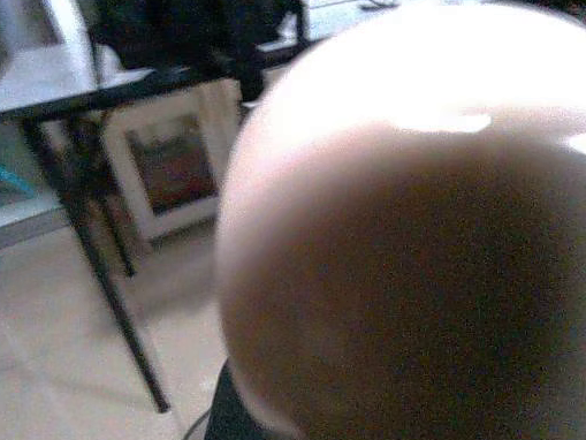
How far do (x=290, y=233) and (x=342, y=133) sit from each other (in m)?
0.018

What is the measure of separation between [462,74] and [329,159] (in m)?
0.024

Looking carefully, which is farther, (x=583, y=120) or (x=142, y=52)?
(x=142, y=52)

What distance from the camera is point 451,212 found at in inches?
2.63

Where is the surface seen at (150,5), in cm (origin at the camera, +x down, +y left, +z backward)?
(-27.7, 18.4, -60.5)

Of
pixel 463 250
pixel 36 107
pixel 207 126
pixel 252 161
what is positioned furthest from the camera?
pixel 207 126

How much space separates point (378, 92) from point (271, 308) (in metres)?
0.040

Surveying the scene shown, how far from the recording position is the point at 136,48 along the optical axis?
2.154 feet

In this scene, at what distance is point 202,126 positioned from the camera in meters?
1.333

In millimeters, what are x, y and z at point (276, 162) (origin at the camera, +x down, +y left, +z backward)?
(-10, 3, -81)

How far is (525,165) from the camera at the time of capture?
6.6 cm

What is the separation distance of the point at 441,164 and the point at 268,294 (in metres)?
0.036

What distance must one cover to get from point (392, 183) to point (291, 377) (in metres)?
0.039

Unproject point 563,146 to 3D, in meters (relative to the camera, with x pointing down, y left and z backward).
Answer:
(-0.011, -0.040, -0.067)

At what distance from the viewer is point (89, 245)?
74.4 centimetres

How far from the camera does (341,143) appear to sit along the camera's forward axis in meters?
0.073

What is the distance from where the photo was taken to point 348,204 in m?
0.071

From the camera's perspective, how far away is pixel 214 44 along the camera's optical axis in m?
0.610

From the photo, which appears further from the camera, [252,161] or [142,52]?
[142,52]

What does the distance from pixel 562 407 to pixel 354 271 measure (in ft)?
0.131

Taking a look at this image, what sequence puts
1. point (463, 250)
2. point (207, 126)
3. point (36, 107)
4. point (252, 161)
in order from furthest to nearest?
point (207, 126) > point (36, 107) > point (252, 161) > point (463, 250)

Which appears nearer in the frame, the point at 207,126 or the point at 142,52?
the point at 142,52

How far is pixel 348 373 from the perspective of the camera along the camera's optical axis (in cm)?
7.5
